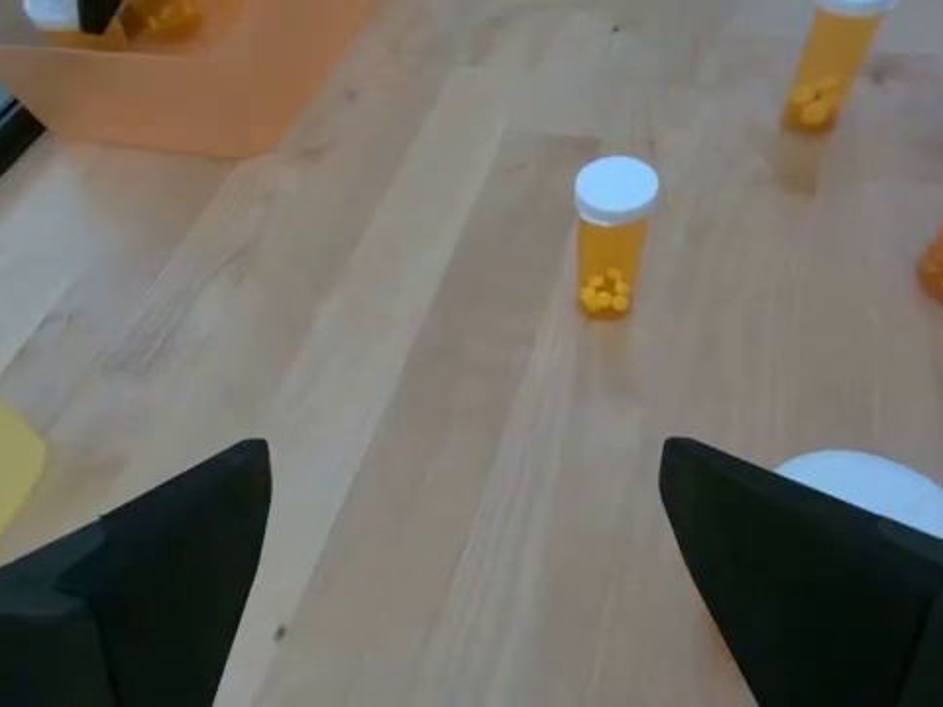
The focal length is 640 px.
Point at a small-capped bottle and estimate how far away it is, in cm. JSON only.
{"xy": [820, 69], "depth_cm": 26.5}
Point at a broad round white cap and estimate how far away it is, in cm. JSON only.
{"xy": [871, 482], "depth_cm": 13.8}
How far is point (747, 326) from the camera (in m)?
0.238
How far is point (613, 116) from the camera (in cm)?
31.5
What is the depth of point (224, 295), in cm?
29.8
